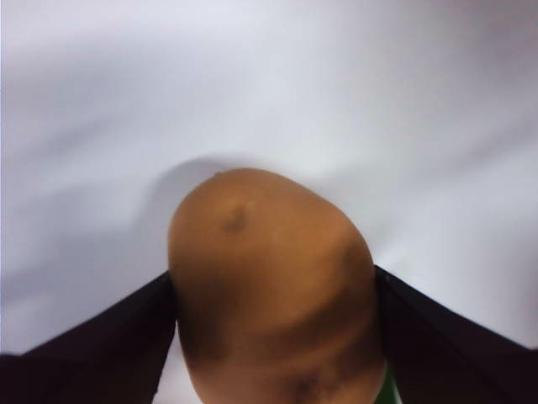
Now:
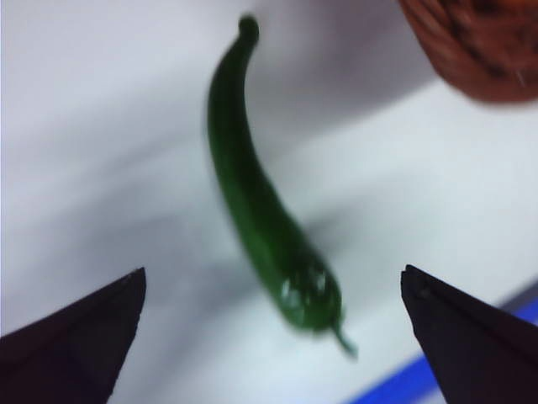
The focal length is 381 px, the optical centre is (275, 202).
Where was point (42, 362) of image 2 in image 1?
on the gripper
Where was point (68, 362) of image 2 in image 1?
on the gripper
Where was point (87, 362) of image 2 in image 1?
on the gripper
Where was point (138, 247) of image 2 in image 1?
out of view
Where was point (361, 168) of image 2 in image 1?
out of view
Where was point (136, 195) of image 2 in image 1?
out of view
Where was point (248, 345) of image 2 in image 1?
out of view
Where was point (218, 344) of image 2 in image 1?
out of view
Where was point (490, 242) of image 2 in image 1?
out of view
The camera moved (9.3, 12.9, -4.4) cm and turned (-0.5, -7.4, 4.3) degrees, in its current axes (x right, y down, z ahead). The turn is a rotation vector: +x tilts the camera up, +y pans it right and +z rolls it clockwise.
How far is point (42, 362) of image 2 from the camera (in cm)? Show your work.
Match in image 1: it moves with the camera, so can't triangulate
Depth by eye ~ 8.0 cm
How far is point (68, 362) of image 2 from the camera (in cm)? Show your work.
Match in image 1: it moves with the camera, so can't triangulate
Depth by eye ~ 8.9 cm
